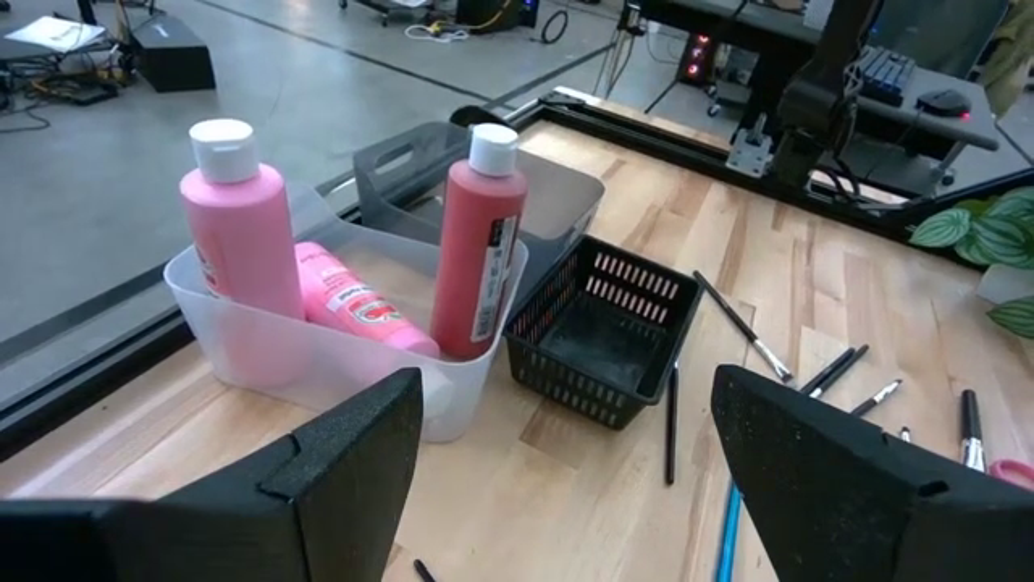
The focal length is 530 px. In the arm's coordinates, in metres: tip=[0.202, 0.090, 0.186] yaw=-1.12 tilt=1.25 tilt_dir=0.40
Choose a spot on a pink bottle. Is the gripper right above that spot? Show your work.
Pink bottle: pixel (487, 188)
Where the gripper would land: below the picture
Gap right in the picture: about -0.022 m
Gap up in the picture: about 0.205 m
Picture right, in the arm's axes = (cos(yaw), sin(yaw)) = (cos(-1.12), sin(-1.12)) = (0.436, -0.900)
Picture up, in the arm's axes = (-sin(yaw), cos(yaw)) = (0.900, 0.436)
Move = gap right * picture right + gap up * picture up = -0.022 * (0.436, -0.900) + 0.205 * (0.900, 0.436) = (0.175, 0.109) m
Target = tip + move = (0.202, 0.090) + (0.175, 0.109) = (0.377, 0.199) m
Distance to move = sqrt(0.175^2 + 0.109^2) = 0.206 m
Lined up (within 0.02 m)? 0.206 >= 0.02, so no
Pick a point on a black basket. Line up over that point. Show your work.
Black basket: pixel (598, 325)
Where the gripper would land: below the picture
Gap right in the picture: about 0.086 m
Gap up in the picture: about 0.260 m
Picture right, in the arm's axes = (cos(yaw), sin(yaw)) = (cos(-1.12), sin(-1.12)) = (0.436, -0.900)
Picture up, in the arm's axes = (-sin(yaw), cos(yaw)) = (0.900, 0.436)
Move = gap right * picture right + gap up * picture up = 0.086 * (0.436, -0.900) + 0.260 * (0.900, 0.436) = (0.271, 0.036) m
Target = tip + move = (0.202, 0.090) + (0.271, 0.036) = (0.473, 0.126) m
Distance to move = sqrt(0.271^2 + 0.036^2) = 0.273 m
Lined up before moving (within 0.02 m)? 0.273 >= 0.02, so no
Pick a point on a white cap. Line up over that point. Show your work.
White cap: pixel (220, 136)
Where the gripper would land: below the picture
Gap right in the picture: about -0.151 m
Gap up in the picture: about 0.166 m
Picture right, in the arm's axes = (cos(yaw), sin(yaw)) = (cos(-1.12), sin(-1.12)) = (0.436, -0.900)
Picture up, in the arm's axes = (-sin(yaw), cos(yaw)) = (0.900, 0.436)
Move = gap right * picture right + gap up * picture up = -0.151 * (0.436, -0.900) + 0.166 * (0.900, 0.436) = (0.084, 0.208) m
Target = tip + move = (0.202, 0.090) + (0.084, 0.208) = (0.286, 0.298) m
Distance to move = sqrt(0.084^2 + 0.208^2) = 0.224 m
Lined up before moving (within 0.02 m)? 0.224 >= 0.02, so no
